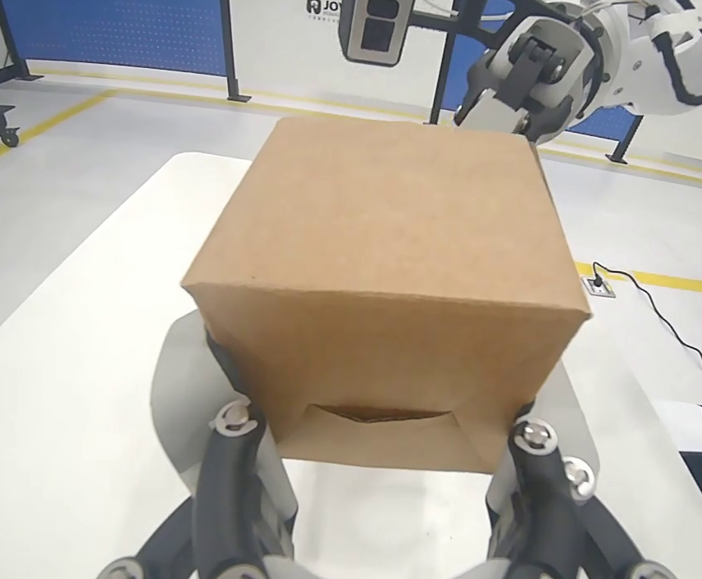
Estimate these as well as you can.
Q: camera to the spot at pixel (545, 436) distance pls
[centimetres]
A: Close to 8.3 centimetres.
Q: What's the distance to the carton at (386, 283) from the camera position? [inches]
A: Approximately 3.0 inches.
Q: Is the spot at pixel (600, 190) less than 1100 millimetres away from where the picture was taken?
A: No.
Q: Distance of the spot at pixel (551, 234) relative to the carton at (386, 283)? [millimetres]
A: I get 42 millimetres.
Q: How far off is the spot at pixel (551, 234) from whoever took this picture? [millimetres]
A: Somewhere near 87 millimetres.
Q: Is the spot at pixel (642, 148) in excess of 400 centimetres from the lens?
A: No.
